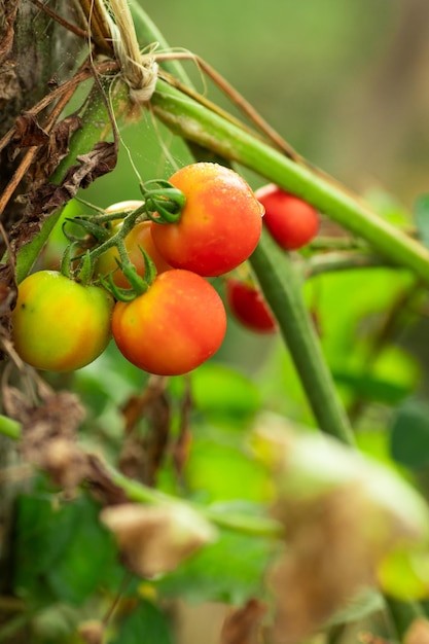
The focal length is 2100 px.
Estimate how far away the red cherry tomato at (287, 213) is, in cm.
70.8
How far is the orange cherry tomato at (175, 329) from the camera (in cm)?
61.2
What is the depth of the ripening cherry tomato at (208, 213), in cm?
61.4
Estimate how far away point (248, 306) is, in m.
0.780
